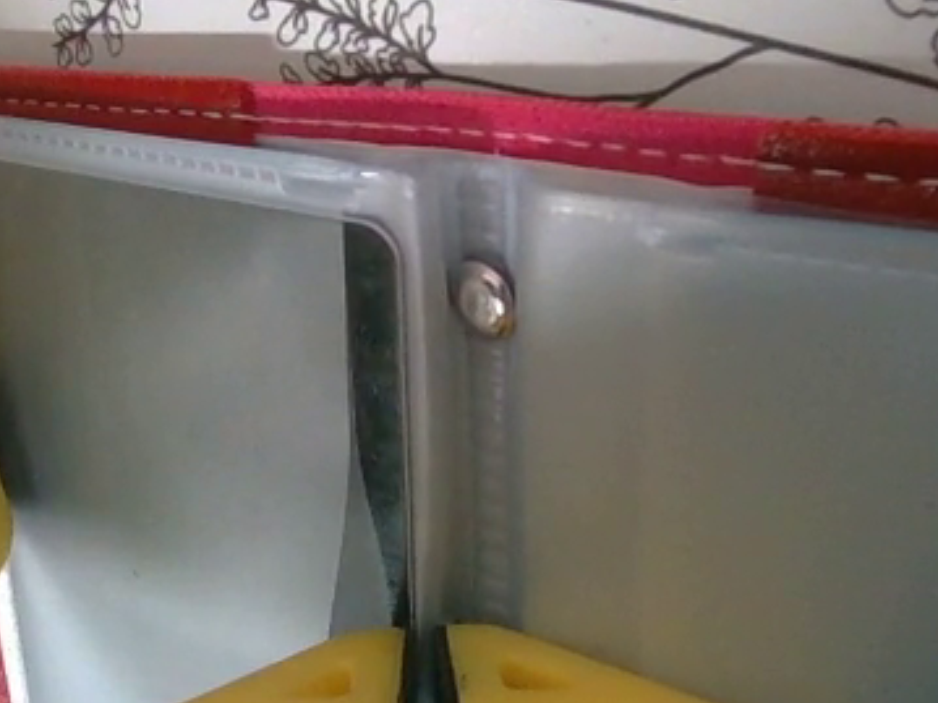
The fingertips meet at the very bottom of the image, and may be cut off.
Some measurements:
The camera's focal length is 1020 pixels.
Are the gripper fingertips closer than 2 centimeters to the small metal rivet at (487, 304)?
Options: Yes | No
No
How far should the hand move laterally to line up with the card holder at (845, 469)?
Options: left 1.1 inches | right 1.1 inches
right 1.1 inches
